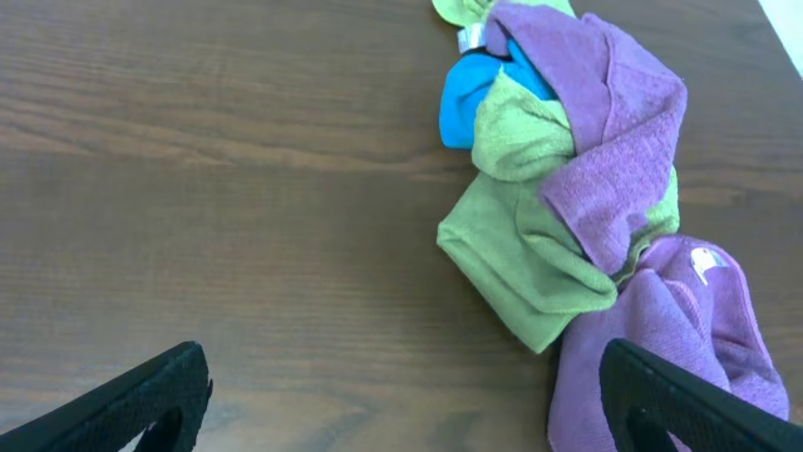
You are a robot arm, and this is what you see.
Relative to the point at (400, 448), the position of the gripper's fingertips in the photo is higher.
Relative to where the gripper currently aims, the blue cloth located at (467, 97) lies 5.9 centimetres to the right and 2.5 centimetres up.
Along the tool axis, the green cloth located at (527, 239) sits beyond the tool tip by 20.9 centimetres.
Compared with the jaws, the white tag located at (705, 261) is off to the right.
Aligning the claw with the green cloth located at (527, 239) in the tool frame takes 9.9 centimetres to the right and 6.9 centimetres down.
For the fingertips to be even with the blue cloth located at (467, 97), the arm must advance 29.7 centimetres.
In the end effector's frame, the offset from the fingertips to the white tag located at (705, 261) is 23.4 centimetres to the right, 8.3 centimetres down and 19.8 centimetres forward.
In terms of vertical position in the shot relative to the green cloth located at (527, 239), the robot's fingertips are further down.
